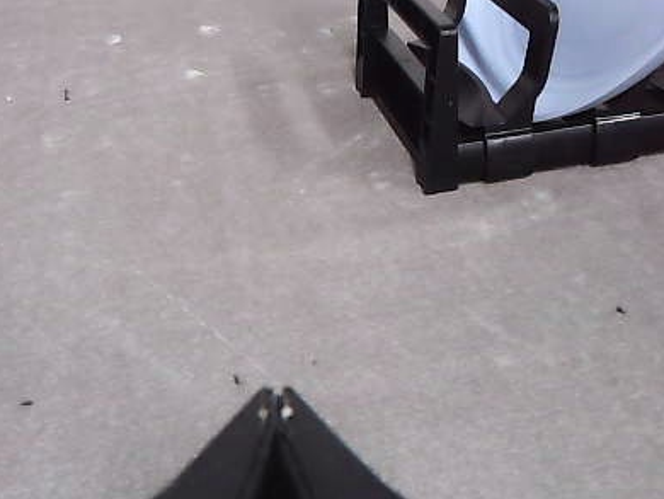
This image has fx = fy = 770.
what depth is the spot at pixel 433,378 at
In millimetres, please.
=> 270 mm
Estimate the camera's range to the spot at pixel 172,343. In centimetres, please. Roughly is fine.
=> 28 cm
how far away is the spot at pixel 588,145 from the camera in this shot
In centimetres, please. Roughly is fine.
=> 38 cm
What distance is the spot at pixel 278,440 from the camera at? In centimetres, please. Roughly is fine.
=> 11 cm
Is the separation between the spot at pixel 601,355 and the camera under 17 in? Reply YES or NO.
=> YES
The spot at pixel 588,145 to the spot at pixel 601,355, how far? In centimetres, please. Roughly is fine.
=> 13 cm
